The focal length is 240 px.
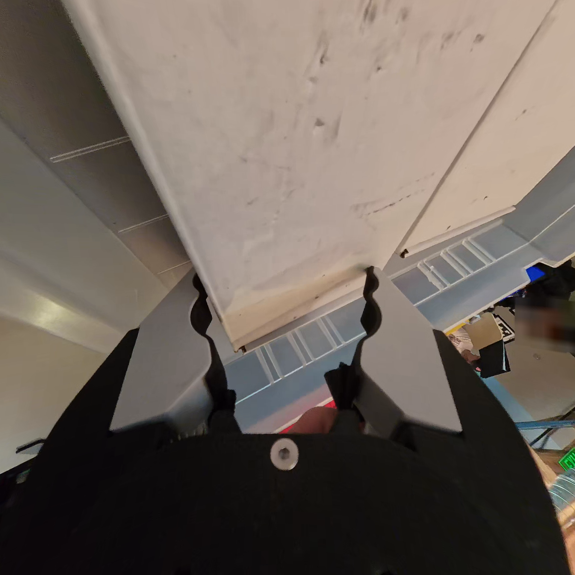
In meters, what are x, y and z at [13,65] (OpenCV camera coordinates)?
(-0.073, -0.059, 0.064)

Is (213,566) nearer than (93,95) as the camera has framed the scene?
Yes

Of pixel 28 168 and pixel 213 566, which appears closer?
pixel 213 566

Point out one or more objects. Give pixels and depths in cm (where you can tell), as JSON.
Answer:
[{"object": "scuffed white mailer box", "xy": [280, 140], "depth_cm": 5.5}, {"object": "floor", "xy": [537, 378]}, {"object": "clear plastic bin", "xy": [311, 339]}]

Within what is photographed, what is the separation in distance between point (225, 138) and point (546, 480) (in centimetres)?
467.4

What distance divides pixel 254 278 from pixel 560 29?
0.115 metres

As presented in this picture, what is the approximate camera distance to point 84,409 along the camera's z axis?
0.061 m

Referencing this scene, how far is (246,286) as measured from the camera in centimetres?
9.4

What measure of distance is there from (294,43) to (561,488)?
4571mm

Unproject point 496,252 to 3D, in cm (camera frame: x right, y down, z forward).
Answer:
(16.6, -2.8, 19.2)

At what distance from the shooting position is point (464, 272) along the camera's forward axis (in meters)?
0.185

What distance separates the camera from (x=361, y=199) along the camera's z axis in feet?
0.281

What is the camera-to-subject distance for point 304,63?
45 millimetres

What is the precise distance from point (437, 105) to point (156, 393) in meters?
0.111

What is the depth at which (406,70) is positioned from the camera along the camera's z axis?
5.6 cm

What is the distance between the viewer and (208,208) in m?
0.061

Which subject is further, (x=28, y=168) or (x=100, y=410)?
(x=28, y=168)

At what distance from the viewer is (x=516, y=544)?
0.136ft
